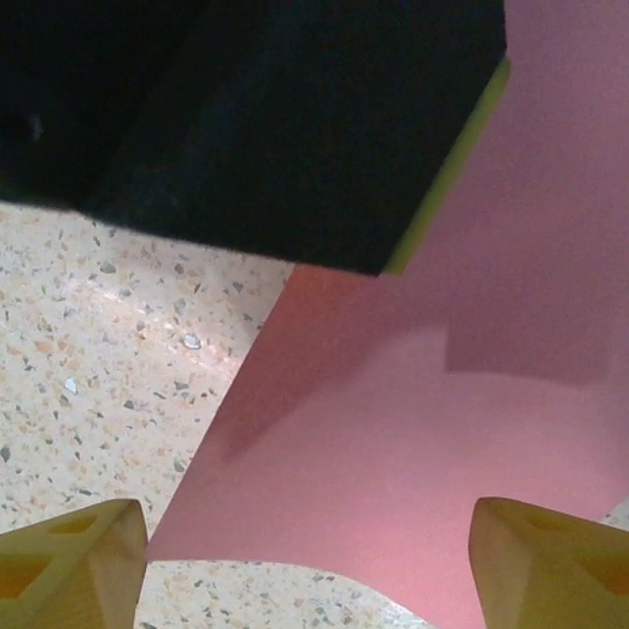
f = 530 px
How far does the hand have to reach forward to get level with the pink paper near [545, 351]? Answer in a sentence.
Ignoring sideways offset, the pink paper near [545, 351] is ahead of the fingertips along the gripper's axis by 45 mm.

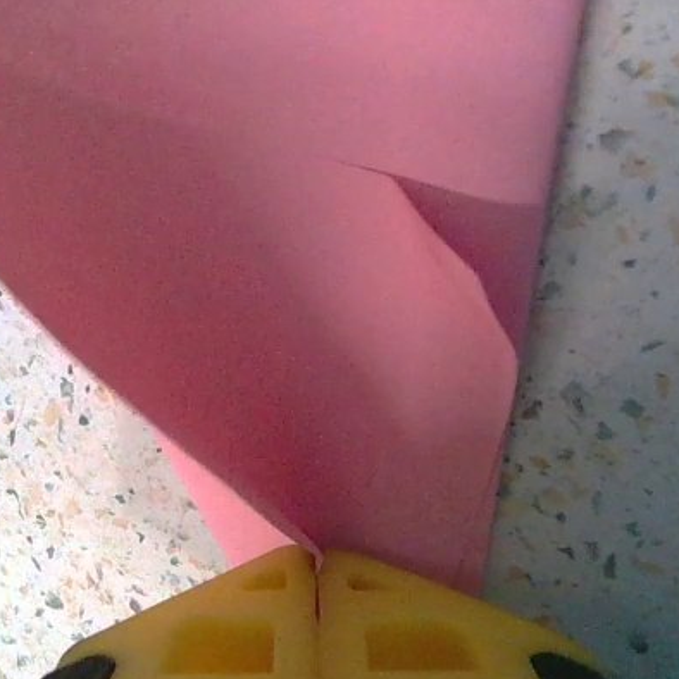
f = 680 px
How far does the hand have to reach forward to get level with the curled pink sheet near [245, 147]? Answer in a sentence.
Ignoring sideways offset, the curled pink sheet near [245, 147] is ahead of the fingertips along the gripper's axis by 20 mm.

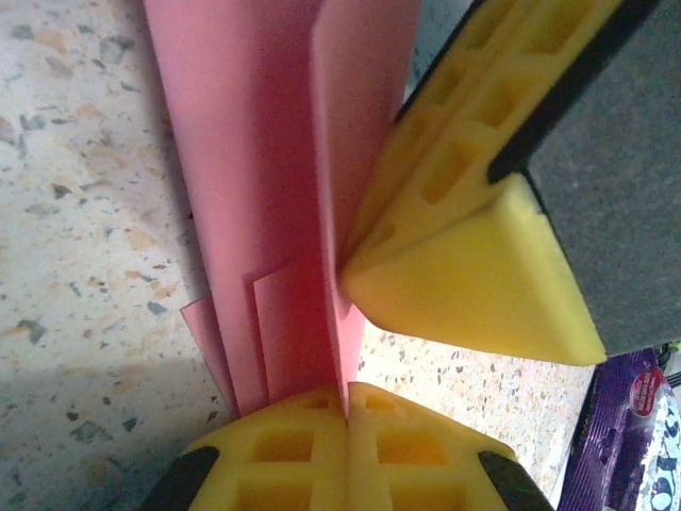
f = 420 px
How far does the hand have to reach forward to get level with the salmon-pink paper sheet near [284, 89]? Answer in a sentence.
Ignoring sideways offset, the salmon-pink paper sheet near [284, 89] is ahead of the fingertips along the gripper's axis by 21 mm.

